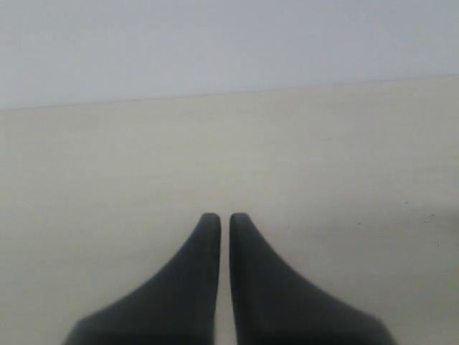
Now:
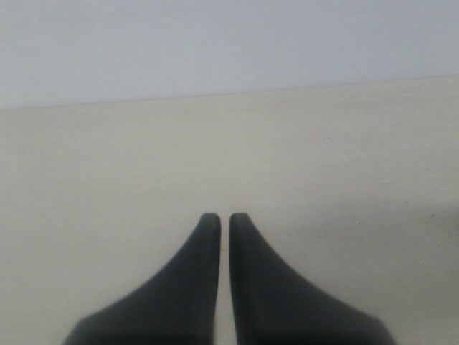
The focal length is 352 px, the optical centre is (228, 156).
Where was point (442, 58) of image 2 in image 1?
[441, 59]
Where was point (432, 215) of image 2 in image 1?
[432, 215]
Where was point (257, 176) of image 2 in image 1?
[257, 176]
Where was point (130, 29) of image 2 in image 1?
[130, 30]
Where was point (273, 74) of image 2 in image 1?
[273, 75]
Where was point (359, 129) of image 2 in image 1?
[359, 130]
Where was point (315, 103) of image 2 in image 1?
[314, 104]
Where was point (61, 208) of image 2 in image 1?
[61, 209]
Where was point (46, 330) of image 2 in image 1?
[47, 331]
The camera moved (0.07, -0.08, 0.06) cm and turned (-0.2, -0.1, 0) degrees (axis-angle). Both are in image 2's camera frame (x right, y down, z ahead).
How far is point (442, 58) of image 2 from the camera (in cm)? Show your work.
In image 1: (441, 59)
Lens distortion: small
Corrected for the turn = (441, 59) rotated by (0.2, 0.1, 0) degrees = (442, 58)
Disparity in x = 442 - 442 = 0 px, too small to triangulate
Estimated depth ≈ 63.2 cm
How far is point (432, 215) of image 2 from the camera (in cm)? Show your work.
In image 1: (432, 215)
Lens distortion: small
Corrected for the turn = (432, 215) rotated by (0.2, 0.1, 0) degrees = (433, 214)
Disparity in x = 433 - 432 = 1 px, too small to triangulate
Estimated depth ≈ 37.1 cm
